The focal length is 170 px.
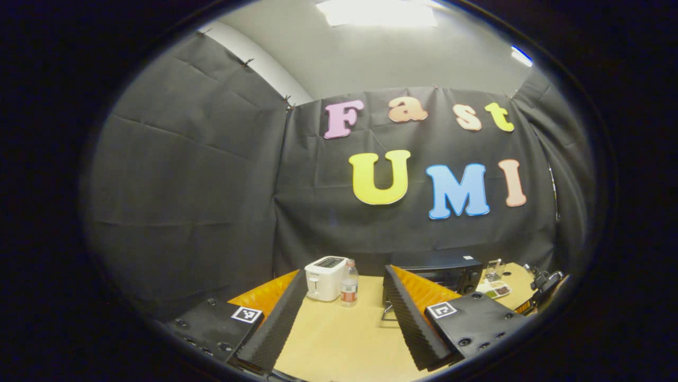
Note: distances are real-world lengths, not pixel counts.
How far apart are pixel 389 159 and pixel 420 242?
1.818 ft

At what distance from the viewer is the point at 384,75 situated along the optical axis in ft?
6.936

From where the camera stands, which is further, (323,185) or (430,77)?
(430,77)

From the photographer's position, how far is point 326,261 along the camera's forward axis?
69.1cm

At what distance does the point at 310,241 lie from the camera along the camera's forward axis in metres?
0.975

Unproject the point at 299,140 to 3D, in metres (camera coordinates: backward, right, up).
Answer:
(-1.185, -0.302, 0.451)

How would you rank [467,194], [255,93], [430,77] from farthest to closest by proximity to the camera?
[430,77] → [255,93] → [467,194]

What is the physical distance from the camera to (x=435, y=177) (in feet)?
2.679

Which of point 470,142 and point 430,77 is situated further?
point 430,77

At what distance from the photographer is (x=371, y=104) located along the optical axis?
109.8 cm

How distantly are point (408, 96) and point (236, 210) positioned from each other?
1.419 meters

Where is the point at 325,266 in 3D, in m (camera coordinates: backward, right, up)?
(-0.615, -0.055, -0.328)

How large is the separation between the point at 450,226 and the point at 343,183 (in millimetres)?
665

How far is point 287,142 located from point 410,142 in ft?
2.812

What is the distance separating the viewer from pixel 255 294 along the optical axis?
0.089 m

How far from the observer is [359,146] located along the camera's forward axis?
3.381 ft

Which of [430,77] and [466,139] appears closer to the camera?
[466,139]

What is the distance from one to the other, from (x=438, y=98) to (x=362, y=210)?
1089 millimetres

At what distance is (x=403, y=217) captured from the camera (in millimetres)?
841

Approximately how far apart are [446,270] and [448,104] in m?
1.190

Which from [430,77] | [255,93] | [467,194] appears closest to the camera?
[467,194]

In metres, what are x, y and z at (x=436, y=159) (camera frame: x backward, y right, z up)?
(-0.836, 0.552, 0.221)

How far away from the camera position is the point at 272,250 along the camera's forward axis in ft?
3.054
